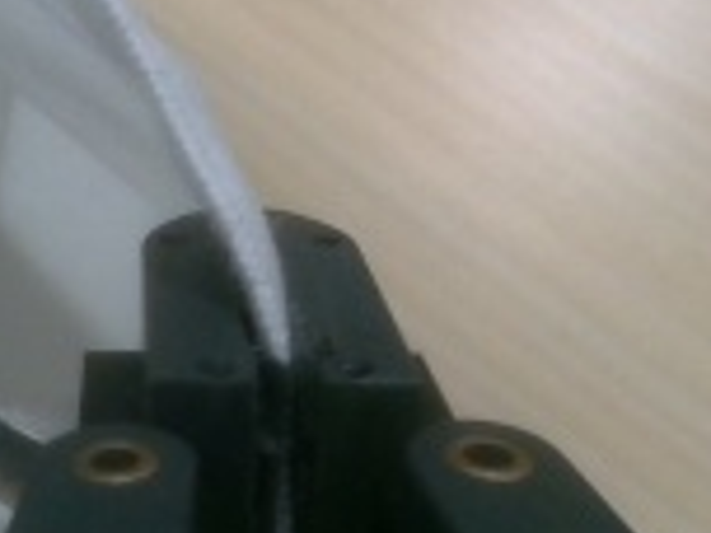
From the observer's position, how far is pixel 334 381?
78mm

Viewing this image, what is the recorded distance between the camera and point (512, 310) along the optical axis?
0.29 metres

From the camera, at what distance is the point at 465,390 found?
268 millimetres

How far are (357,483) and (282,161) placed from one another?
0.22m

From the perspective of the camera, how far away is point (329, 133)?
30.2 centimetres

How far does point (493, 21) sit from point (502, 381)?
132 mm

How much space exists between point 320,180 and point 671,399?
107mm

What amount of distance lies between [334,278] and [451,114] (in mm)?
231

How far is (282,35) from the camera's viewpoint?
12.51 inches

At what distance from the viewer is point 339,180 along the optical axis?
29.4 cm

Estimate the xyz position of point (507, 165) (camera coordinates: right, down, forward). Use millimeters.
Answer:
(43, -30, 314)

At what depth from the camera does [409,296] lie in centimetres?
27.9

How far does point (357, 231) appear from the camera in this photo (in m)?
0.29

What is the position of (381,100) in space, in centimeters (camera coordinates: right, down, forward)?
(0.7, -5.0, 31.4)

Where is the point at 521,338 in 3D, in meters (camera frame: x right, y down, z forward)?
(0.042, 0.019, 0.282)

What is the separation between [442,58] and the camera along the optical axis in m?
0.33
